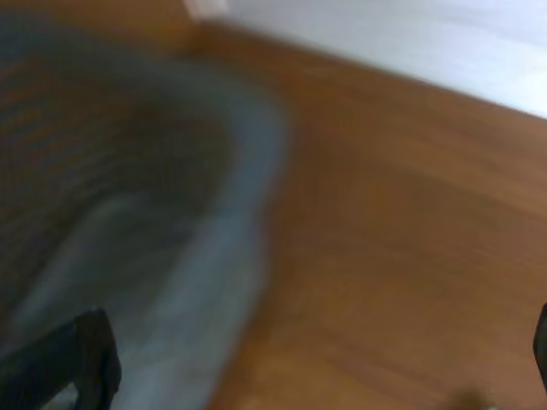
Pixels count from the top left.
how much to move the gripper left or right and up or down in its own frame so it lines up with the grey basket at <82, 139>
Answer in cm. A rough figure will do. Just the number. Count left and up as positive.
(26, -9)
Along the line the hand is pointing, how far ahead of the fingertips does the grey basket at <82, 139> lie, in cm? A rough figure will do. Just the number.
35
